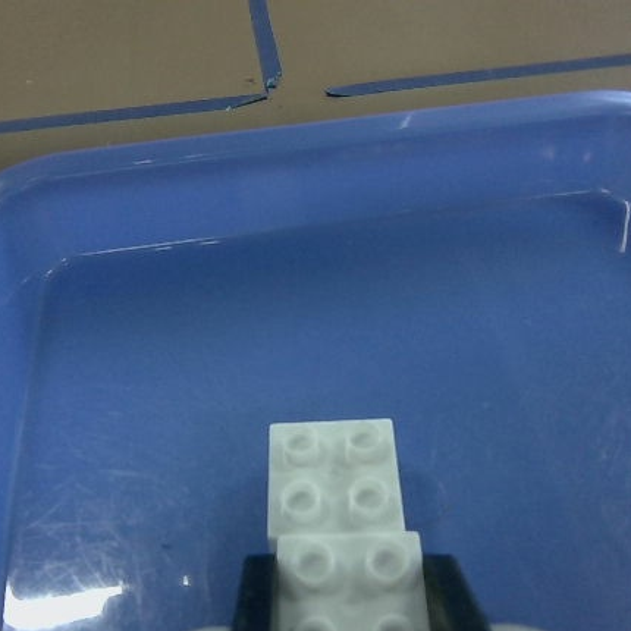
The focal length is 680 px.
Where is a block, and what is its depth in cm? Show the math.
Location: (333, 483)
Edge pixels: (269, 487), (396, 472)
Span in pixels = sqrt((396 - 269)^2 + (487 - 472)^2) = 128 px
Actual span: about 3.2 cm
Depth = focal length * actual span / span in pixels = 680 * 3.2 / 128 = 17.0 cm
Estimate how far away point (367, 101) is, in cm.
31.7
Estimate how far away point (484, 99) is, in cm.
31.4
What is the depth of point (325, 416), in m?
0.206
